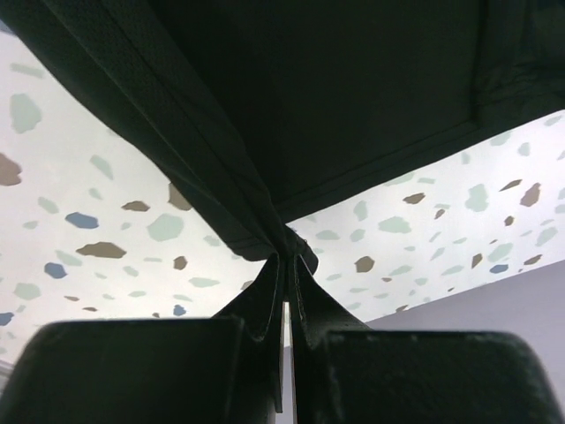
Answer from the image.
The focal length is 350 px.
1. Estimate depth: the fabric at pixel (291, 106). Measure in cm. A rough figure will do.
The depth is 16cm.
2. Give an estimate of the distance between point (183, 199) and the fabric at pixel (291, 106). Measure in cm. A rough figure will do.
My estimate is 8cm.
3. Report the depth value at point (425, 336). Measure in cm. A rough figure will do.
Approximately 3cm.
